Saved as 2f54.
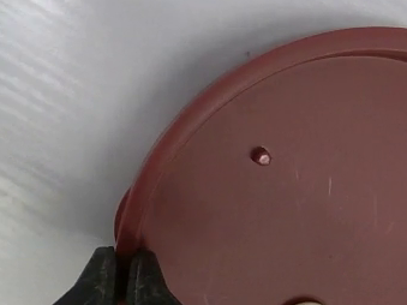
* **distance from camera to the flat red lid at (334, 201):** 15.2 centimetres.
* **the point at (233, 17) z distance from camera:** 13.9 centimetres.
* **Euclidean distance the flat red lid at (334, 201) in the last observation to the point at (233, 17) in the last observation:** 6.3 centimetres.
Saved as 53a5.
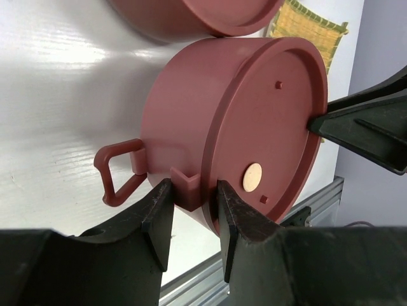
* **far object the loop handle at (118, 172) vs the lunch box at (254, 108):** The loop handle.
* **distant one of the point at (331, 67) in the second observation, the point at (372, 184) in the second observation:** The point at (372, 184) in the second observation.
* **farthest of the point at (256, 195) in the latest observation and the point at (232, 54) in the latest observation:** The point at (256, 195) in the latest observation.
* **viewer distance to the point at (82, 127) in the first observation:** 14.0 centimetres.
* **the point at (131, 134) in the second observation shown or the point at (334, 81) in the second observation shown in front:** The point at (131, 134) in the second observation shown.
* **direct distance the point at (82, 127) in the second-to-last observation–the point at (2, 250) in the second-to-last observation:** 5.0 centimetres.
